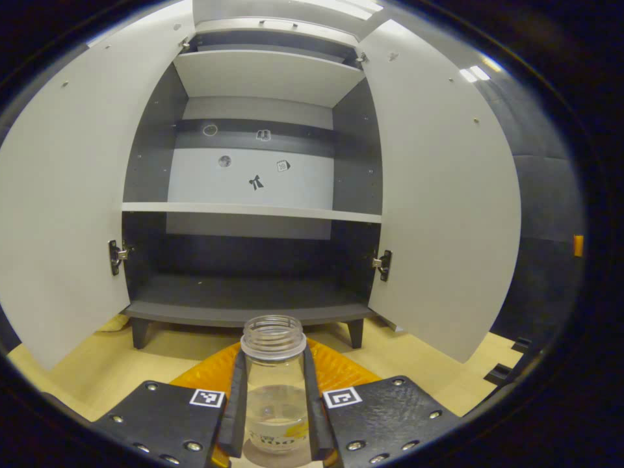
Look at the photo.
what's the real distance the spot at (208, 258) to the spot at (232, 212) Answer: About 12.9 inches
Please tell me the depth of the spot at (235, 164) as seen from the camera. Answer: About 22.1 inches
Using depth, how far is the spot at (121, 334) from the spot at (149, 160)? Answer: About 19.2 inches
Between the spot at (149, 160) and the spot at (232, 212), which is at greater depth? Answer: The spot at (149, 160)
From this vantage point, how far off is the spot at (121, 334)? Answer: About 10.8 inches
